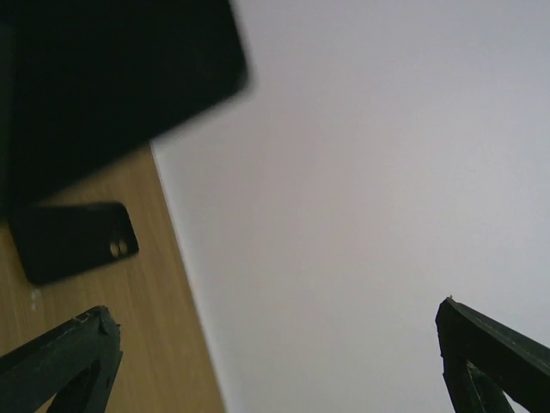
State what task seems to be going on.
The task isn't clear, though the gripper may be moving near dark objects on a wooden surface.
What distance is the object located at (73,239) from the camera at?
Approximately 365 millimeters.
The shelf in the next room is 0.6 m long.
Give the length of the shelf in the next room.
The shelf in the next room is 0.6 m long.
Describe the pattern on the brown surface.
Faint wood grain
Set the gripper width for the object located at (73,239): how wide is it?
Approximately 76 millimeters.
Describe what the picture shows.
A tilted, blurry view shows dark gripper fingers at the lower edges, a large dark object at the upper left, and a smaller black object on a brown wood-like surface beside a plain pale area.
